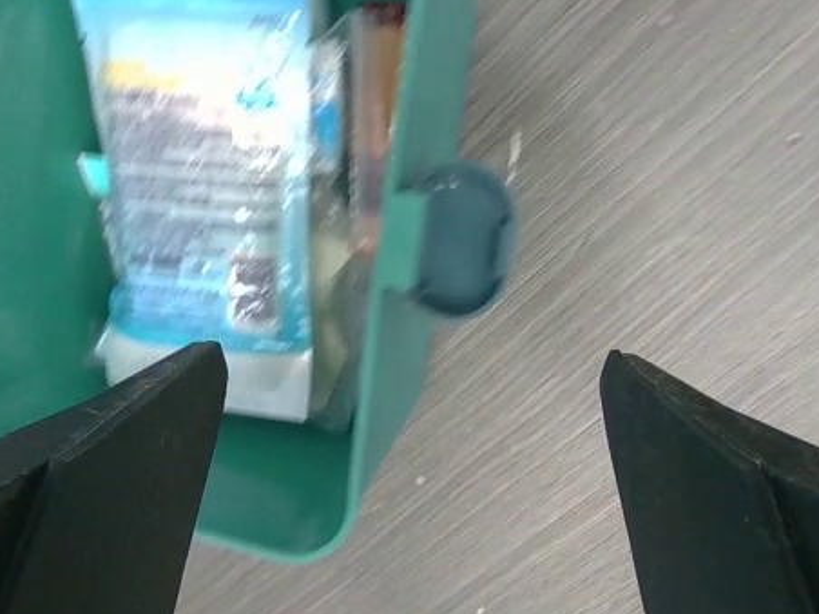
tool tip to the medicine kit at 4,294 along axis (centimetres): 8.2
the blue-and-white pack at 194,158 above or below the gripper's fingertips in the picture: above
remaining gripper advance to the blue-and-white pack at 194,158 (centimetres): 12.1
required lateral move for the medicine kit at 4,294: left
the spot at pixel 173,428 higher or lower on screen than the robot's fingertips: lower
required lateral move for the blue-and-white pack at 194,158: left
